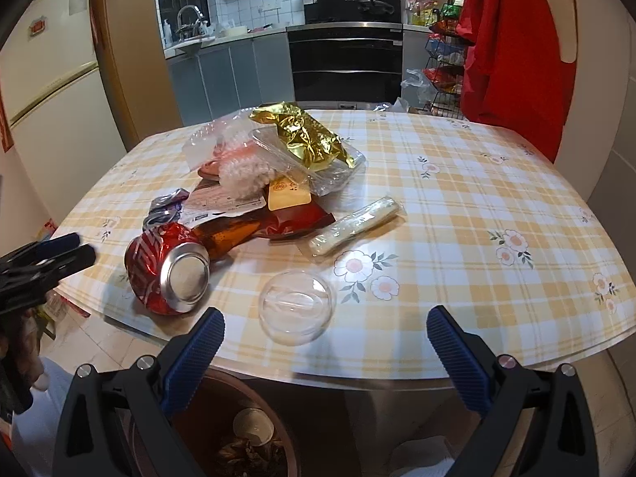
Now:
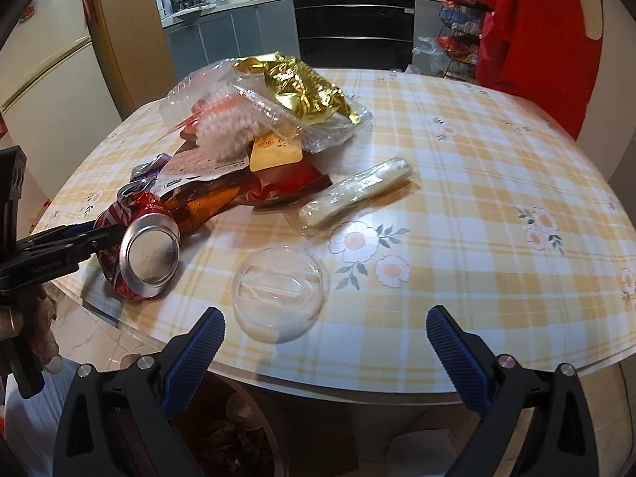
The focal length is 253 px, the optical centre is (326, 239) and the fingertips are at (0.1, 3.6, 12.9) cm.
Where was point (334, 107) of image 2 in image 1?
[334, 154]
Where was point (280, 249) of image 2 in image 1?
[295, 273]
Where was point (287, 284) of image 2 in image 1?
[303, 300]
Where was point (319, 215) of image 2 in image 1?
[325, 246]
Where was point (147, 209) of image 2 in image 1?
[183, 239]
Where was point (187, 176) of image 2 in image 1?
[212, 212]
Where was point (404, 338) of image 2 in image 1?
[397, 338]
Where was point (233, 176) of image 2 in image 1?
[253, 213]
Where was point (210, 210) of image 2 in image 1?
[232, 241]
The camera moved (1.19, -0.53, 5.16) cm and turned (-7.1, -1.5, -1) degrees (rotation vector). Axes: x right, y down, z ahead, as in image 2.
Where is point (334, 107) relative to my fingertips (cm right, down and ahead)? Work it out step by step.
In image 1: (334, 154)
Lens distortion: too large to triangulate
Estimated depth ≈ 24.4 cm
Right of the camera ≈ 0.9 cm
Down from the camera ≈ -14.1 cm
Offset = (right, down, depth) - fingertips = (0.9, -14.1, 24.4) - (0.1, 3.6, 12.9) = (0.8, -17.7, 11.5) cm
Would closing now pinch that exact spot? no
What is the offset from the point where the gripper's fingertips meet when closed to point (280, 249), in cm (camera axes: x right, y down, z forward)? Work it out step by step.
In image 1: (295, 273)
Lens distortion: small
With the camera's turn undone = (295, 273) rotated by (7.1, 1.5, 1) degrees = (302, 241)
Shift in x = 302 - 280 = 22 px
Pixels from centre = 302 - 326 = -24 px
Depth = (focal length * move right - pixels from centre * move ahead) / shift = (253 * 1.19 - (-24) * 5.16) / 22 = (301.07 - (-123.84)) / 22 = 424.91 / 22 = 19.3 cm
Right of the camera = (x - centre x) * depth / focal length = (280 - 326) * 19.3 / 253 = -3.5 cm
Down from the camera = (y - centre y) * depth / focal length = (249 - 239) * 19.3 / 253 = 0.8 cm
Offset = (right, down, depth) - fingertips = (-3.5, 0.8, 19.3) - (0.1, 3.6, 12.9) = (-3.6, -2.8, 6.4) cm
Would closing now pinch that exact spot? no
